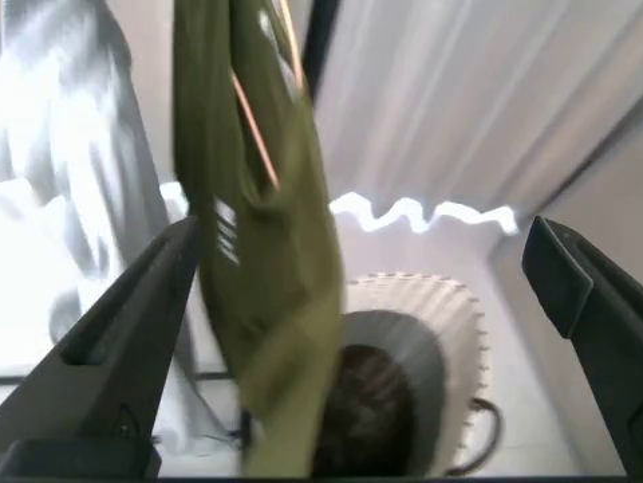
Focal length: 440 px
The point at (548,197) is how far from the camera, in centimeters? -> 154.4
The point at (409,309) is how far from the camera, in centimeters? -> 95.5
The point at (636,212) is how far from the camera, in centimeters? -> 106.6
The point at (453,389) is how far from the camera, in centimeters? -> 85.0
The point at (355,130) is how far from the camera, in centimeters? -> 126.3
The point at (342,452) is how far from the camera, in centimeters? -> 105.9
